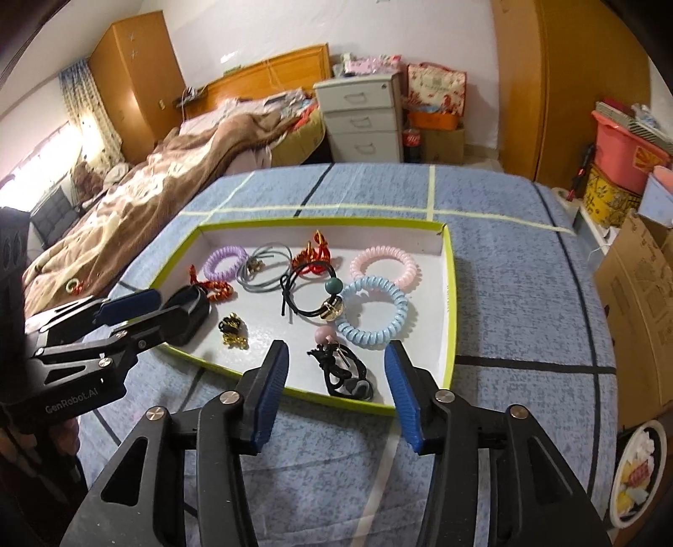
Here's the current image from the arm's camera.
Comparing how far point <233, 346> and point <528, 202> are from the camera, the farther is point <528, 202>.
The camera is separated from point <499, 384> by 133 mm.
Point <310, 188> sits 340 mm from the camera.
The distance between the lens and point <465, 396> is 135 mm.
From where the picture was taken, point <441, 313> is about 177 mm away.
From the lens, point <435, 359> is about 156 mm away.
